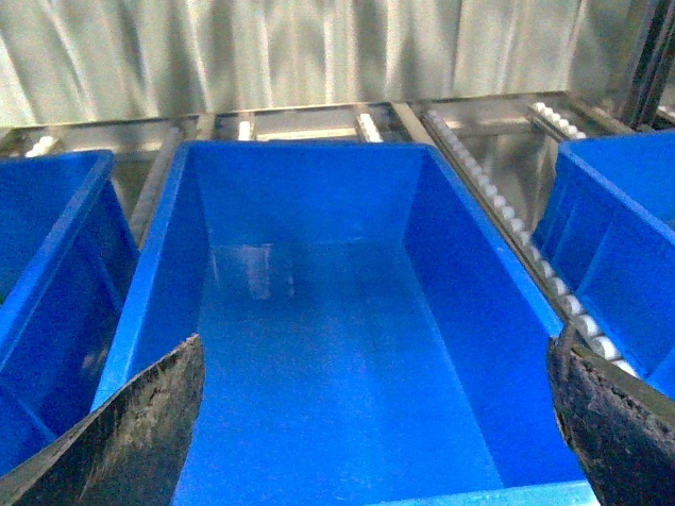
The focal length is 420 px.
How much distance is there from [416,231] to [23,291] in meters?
0.494

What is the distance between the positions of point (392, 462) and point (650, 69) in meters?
1.017

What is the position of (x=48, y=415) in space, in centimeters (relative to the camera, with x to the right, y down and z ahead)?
(-24.9, 14.0, 36.0)

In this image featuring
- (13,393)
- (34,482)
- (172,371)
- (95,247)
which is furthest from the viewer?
(95,247)

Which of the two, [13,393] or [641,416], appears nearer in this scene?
[641,416]

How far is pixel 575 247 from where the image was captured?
60.3 centimetres

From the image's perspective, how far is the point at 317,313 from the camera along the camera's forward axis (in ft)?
1.884

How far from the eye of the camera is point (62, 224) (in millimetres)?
410

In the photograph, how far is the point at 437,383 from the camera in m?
0.492

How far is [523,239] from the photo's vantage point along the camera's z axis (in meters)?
0.621

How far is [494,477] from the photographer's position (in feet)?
1.329

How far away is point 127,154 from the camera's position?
0.950 meters

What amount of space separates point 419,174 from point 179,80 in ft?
2.082

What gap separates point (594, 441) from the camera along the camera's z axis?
83 mm

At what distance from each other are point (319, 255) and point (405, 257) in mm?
137

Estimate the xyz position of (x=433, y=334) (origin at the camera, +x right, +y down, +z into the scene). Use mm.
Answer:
(125, 106, 553)

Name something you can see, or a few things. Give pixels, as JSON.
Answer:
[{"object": "box", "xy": [304, 189]}]

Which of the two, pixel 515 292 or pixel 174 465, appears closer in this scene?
pixel 174 465
